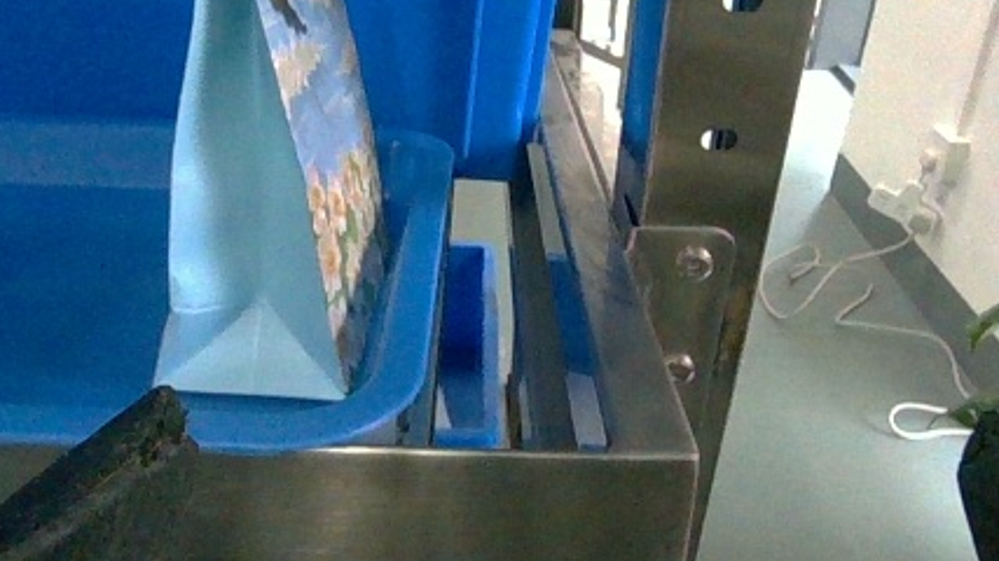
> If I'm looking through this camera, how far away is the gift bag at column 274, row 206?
26.9 centimeters
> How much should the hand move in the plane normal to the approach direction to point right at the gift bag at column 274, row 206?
7.3 centimeters left; 6.4 centimeters down
